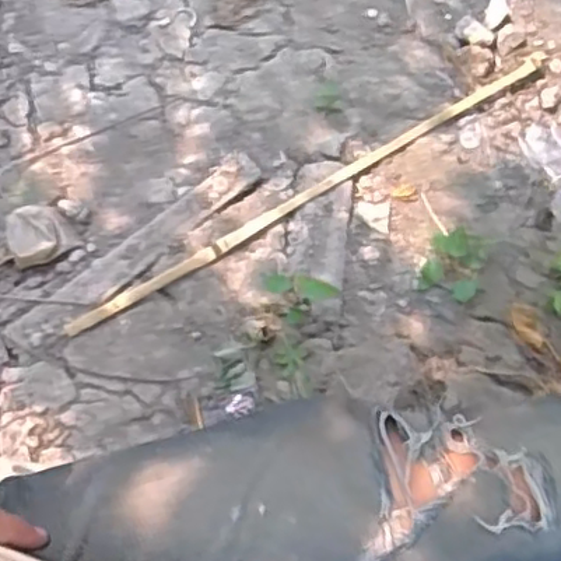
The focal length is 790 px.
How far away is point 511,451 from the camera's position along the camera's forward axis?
465 mm

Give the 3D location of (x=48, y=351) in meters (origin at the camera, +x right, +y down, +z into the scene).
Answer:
(-0.229, 0.070, 0.799)

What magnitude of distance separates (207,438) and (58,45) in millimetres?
636

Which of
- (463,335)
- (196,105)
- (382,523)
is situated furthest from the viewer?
(196,105)

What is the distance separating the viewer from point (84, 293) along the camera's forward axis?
2.668ft

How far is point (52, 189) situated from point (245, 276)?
232 millimetres

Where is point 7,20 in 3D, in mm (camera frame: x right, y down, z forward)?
(-324, -310, 949)

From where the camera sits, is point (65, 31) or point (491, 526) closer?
point (491, 526)

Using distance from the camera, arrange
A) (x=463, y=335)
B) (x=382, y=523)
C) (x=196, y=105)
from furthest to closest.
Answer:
1. (x=196, y=105)
2. (x=463, y=335)
3. (x=382, y=523)

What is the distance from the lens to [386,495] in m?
0.45

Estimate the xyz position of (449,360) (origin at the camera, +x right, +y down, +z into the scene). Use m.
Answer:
(0.172, 0.081, 0.804)

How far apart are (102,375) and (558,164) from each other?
54.6cm

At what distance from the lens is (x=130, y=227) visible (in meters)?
0.85

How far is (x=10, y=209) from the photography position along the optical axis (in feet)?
2.82

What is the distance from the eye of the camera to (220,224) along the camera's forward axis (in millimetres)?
846

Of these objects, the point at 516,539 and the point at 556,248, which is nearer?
the point at 516,539

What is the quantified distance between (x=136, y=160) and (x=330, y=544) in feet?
1.84

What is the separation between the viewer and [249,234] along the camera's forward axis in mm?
844

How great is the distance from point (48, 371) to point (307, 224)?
0.30 metres

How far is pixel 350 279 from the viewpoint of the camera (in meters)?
0.83

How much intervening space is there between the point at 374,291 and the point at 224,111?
0.28 meters

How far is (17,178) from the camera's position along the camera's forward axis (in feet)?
2.86

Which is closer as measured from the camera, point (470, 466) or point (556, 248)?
point (470, 466)
